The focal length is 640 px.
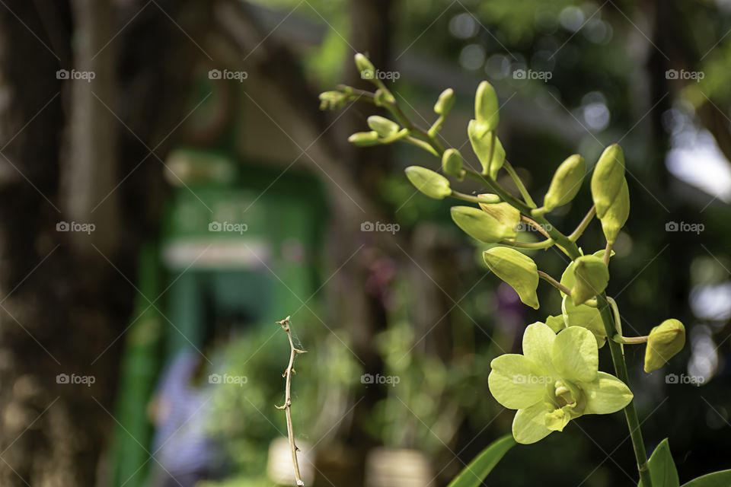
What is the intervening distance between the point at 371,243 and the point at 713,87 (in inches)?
57.2

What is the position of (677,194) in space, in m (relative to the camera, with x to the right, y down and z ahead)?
(1.17, -0.18, 2.38)

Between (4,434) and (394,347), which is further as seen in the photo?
(394,347)

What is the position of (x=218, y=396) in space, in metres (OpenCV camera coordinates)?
(-0.79, 0.82, 3.41)

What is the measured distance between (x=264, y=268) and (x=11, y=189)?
3.69 m

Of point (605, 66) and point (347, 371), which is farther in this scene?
point (605, 66)

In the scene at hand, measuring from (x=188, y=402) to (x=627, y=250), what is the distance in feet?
6.85

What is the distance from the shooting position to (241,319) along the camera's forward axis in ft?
16.5

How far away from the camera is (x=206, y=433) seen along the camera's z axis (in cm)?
335

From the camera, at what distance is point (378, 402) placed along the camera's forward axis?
8.64ft

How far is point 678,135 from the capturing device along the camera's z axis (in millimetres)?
2602

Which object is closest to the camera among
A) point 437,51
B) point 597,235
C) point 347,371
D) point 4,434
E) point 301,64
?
point 4,434

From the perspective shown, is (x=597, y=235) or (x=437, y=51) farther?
(x=437, y=51)

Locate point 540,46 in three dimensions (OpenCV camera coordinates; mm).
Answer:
(1840, -2072, 6691)

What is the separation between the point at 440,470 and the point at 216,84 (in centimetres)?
279

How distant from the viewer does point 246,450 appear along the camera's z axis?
3.28 m

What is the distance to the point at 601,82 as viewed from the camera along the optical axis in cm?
693

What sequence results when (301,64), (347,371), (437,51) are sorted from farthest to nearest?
(437,51) → (301,64) → (347,371)

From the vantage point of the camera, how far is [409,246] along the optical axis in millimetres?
2340

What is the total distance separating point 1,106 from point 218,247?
149 inches

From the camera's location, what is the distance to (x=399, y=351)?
2.54m

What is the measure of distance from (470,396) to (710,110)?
134 centimetres

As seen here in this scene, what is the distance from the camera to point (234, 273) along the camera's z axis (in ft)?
17.0
